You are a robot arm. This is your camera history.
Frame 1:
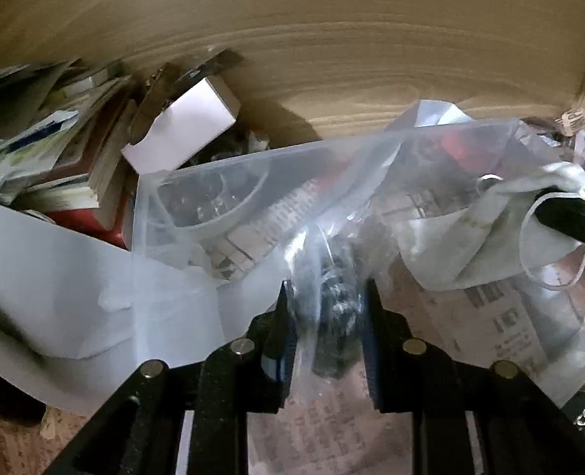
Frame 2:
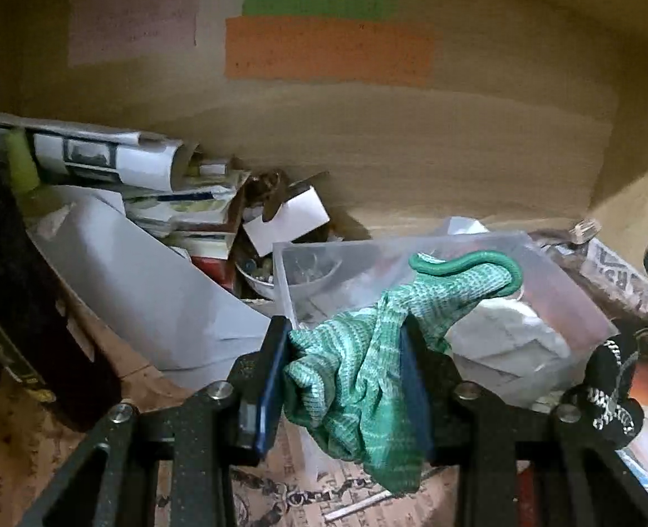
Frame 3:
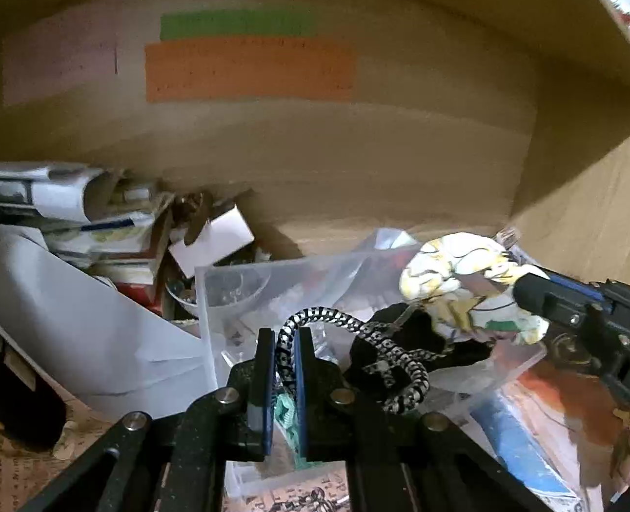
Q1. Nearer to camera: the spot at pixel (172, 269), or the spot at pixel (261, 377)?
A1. the spot at pixel (261, 377)

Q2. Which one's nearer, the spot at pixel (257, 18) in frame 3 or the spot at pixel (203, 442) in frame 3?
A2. the spot at pixel (203, 442) in frame 3

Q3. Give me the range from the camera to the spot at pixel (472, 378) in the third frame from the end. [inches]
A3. about 2.6 inches

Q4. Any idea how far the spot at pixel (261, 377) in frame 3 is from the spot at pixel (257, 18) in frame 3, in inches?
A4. about 11.2 inches

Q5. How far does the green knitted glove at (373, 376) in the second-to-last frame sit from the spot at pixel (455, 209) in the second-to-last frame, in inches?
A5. about 13.4 inches

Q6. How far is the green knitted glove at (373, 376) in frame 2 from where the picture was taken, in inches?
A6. about 4.2 inches

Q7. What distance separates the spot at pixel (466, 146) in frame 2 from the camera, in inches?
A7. about 13.8 inches

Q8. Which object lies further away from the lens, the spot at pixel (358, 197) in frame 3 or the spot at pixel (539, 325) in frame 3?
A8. the spot at pixel (358, 197) in frame 3

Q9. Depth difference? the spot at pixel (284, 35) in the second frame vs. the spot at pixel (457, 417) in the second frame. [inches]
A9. about 7.6 inches

